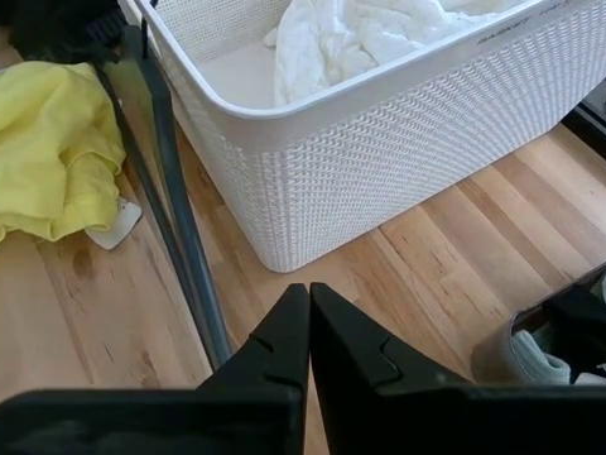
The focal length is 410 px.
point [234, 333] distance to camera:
12.8 in
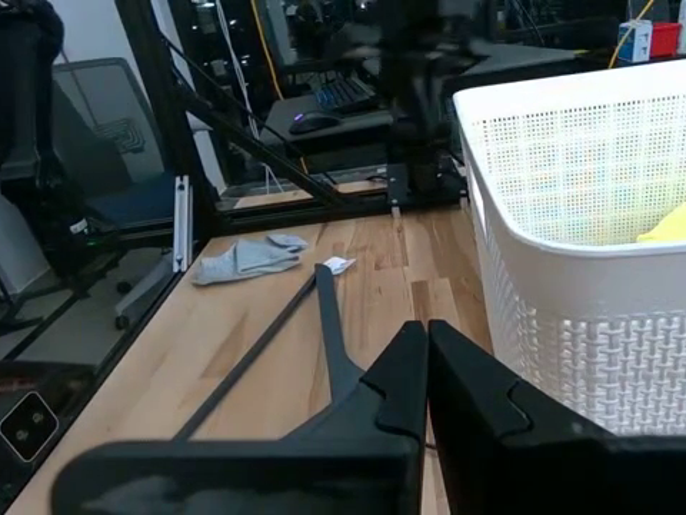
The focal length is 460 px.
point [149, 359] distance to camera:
20.3 in
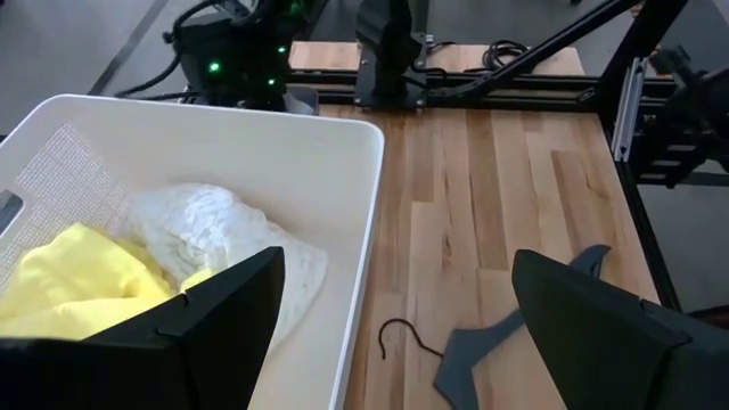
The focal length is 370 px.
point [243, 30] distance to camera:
15.6 in
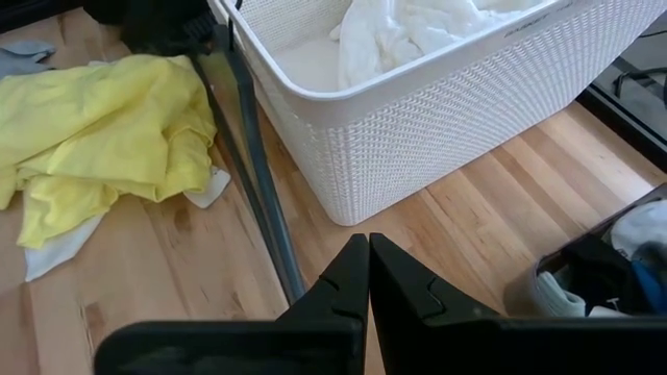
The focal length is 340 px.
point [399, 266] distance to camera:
3.1 in
